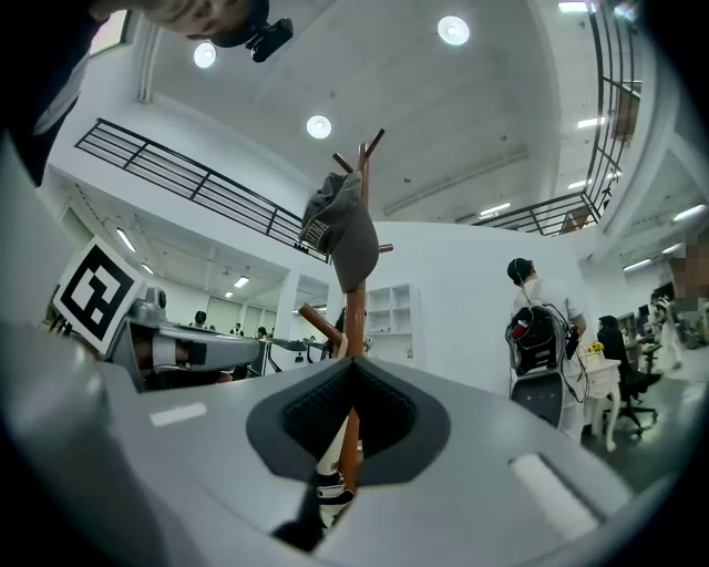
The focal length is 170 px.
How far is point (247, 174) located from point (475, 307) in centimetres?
455.1

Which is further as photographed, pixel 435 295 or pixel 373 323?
pixel 373 323

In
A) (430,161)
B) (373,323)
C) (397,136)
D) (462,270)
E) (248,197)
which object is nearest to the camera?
(462,270)

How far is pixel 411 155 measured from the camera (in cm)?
381.6

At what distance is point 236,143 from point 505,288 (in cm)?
550.1

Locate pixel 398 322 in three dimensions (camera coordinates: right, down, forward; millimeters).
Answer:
(546, 560, 2065)

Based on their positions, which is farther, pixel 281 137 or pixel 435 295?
pixel 281 137

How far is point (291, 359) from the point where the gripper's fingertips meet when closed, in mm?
2096

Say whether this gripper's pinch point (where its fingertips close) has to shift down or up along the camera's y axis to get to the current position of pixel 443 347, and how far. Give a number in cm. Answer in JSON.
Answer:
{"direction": "down", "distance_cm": 71.9}

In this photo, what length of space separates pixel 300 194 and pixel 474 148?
4.801 metres

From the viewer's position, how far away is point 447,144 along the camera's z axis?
334.6cm

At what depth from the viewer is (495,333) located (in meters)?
1.396

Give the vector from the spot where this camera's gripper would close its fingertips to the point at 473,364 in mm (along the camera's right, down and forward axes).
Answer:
(1250, 853, 1331)

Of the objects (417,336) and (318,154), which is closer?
(417,336)

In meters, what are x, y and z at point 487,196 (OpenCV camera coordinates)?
(4.509, -2.813, 4.486)

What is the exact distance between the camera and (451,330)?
5.590 ft

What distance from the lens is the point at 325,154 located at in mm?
3693

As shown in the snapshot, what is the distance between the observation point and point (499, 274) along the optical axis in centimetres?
153.6

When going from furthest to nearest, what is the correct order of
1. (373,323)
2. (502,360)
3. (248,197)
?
(248,197)
(373,323)
(502,360)

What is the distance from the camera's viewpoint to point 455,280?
184.4 centimetres

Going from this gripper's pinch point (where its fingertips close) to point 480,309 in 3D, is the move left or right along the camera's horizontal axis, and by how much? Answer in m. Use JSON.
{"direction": "right", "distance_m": 1.375}

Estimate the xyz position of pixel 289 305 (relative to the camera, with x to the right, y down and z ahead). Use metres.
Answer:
(-1.147, 0.455, 2.788)

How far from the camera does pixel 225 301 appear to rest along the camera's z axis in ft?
17.895

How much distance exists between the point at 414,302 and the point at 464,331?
66.8 centimetres

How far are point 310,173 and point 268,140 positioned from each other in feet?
4.581

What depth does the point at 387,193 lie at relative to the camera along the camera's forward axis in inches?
203.78

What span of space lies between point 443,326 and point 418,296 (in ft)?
1.595
